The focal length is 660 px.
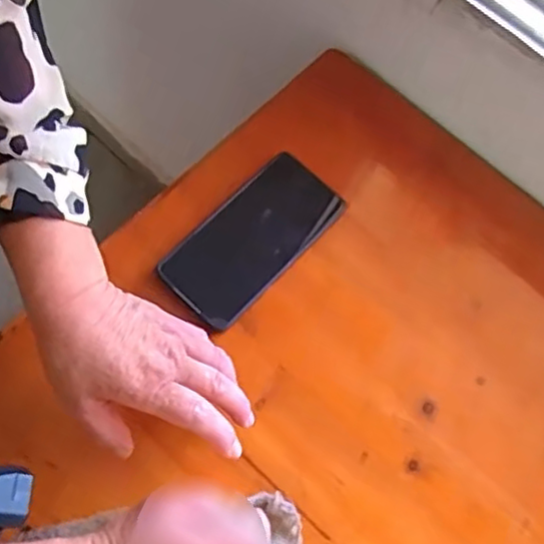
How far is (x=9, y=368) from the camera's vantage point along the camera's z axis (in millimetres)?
499

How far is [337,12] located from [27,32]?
12.14 inches

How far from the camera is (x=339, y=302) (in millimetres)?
558

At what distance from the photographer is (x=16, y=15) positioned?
1.172 feet

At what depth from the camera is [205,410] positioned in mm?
435

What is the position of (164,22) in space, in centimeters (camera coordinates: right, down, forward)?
(-11.3, -26.2, 67.9)

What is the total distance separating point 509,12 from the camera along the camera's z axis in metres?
0.53

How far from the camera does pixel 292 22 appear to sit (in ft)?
2.03

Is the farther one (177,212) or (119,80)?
(119,80)

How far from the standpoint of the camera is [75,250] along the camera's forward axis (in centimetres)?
40.4

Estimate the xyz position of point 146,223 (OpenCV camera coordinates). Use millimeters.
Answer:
(-100, -39, 524)

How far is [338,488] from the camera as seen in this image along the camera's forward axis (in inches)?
19.75

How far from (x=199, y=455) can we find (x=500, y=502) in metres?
0.23

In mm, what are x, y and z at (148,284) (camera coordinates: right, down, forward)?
(-98, 9, 524)

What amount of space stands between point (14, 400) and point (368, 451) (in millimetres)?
270

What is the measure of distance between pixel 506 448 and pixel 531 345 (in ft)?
0.29

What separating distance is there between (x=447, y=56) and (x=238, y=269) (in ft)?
0.84

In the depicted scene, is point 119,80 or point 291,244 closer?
point 291,244

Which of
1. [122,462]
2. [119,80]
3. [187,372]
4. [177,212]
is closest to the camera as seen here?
[187,372]

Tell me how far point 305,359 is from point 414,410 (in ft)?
0.31

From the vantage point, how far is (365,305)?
56.0cm

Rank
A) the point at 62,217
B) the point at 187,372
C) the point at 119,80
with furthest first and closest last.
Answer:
the point at 119,80, the point at 187,372, the point at 62,217

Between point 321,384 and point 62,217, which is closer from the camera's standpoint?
point 62,217
